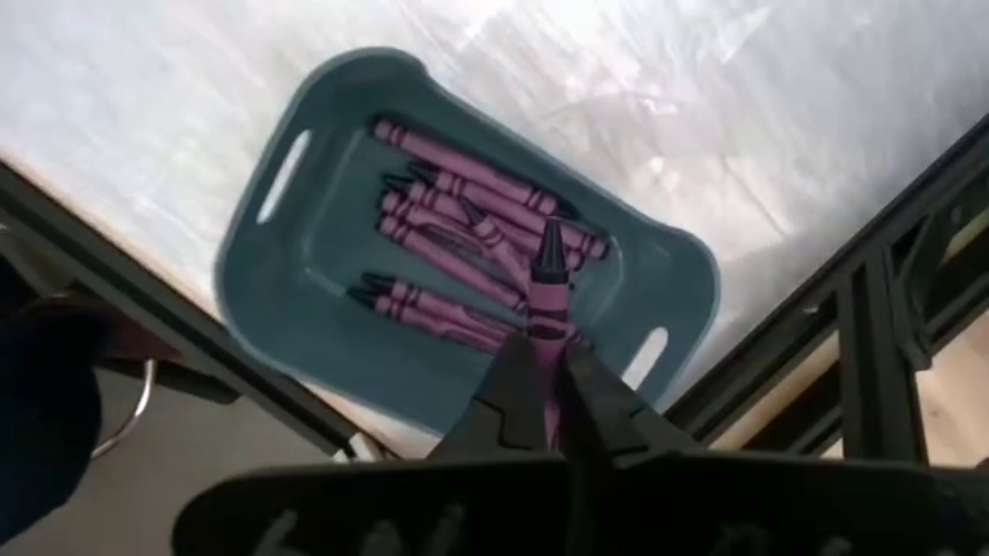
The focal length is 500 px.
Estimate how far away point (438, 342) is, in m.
0.219
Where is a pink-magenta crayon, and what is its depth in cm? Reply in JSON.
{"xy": [396, 230], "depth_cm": 20.3}
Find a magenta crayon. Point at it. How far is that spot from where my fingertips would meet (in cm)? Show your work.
Where the fingertips would meet: at (549, 364), depth ~ 10.9 cm
Magenta crayon: at (393, 133), depth ~ 19.1 cm
Ahead = object depth - fingertip depth = 19.1 - 10.9 = 8.2 cm
Right of the fingertips ~ -5.2 cm
Down from the fingertips ~ -7.5 cm
Distance = sqrt(ahead**2 + right**2 + down**2) = sqrt(8.2**2 + (-5.2)**2 + (-7.5)**2) = 12.3 cm
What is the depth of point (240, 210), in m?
0.144
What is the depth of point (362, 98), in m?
0.183
